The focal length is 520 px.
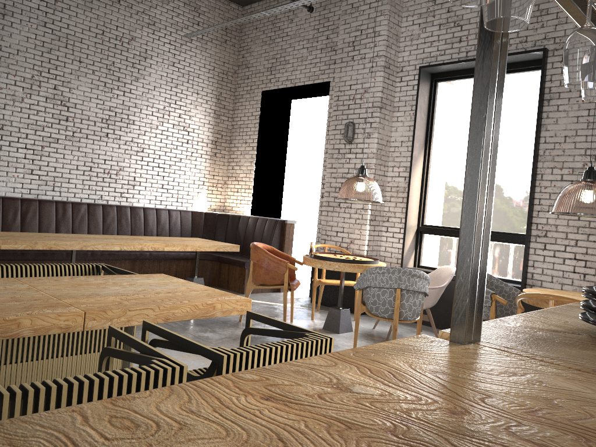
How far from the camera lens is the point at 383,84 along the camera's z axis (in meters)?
6.92

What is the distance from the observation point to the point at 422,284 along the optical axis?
14.5 ft

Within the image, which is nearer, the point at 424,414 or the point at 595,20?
the point at 424,414

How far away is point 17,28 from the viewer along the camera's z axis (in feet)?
22.8

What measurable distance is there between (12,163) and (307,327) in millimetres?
4600

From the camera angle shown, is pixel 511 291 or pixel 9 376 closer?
pixel 9 376

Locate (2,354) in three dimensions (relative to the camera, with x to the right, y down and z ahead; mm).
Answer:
(-1832, 879, 3200)

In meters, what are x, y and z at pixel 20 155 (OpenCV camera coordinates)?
(-3.81, -0.79, 7.08)

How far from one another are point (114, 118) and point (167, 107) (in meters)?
0.96

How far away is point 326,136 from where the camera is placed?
7963 mm

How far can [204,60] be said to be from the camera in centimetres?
909

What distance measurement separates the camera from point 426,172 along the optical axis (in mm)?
6994

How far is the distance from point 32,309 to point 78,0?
658 centimetres

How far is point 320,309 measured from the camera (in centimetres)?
697

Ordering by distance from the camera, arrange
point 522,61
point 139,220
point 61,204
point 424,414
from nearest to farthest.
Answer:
point 424,414
point 522,61
point 61,204
point 139,220

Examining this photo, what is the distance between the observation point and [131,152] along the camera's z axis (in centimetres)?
824

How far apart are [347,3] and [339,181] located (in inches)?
101

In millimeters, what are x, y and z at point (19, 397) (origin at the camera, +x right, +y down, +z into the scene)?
(-785, 521, 1455)

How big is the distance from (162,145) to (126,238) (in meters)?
2.55

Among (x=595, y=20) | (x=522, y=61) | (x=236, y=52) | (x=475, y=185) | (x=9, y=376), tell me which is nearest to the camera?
(x=475, y=185)

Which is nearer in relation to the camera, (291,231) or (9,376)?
(9,376)

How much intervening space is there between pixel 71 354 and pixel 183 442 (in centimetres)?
336

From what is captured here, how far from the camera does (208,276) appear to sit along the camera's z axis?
8.14 m
